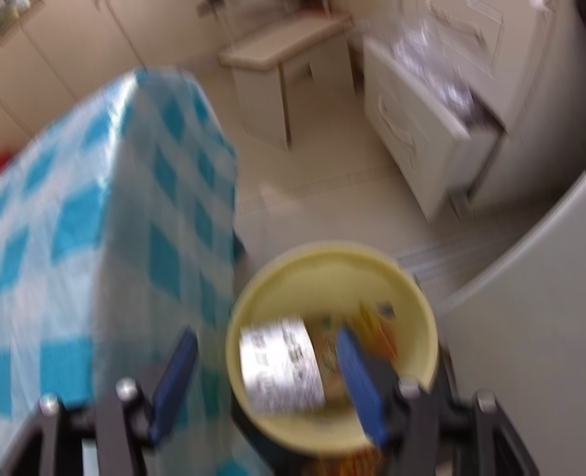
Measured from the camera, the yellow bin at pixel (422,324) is 25.4 centimetres away.
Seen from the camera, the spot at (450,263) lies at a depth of 51.9 centimetres.
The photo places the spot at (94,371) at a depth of 10.1 centimetres.
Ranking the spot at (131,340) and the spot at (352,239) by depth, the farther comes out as the spot at (352,239).
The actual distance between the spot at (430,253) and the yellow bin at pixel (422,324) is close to 32.8 centimetres.
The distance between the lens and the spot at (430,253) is 53.6 centimetres.
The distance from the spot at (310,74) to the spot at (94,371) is 103.2 centimetres.
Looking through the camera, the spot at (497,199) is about 46.3 centimetres away.
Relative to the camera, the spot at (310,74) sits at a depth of 88.2 centimetres.
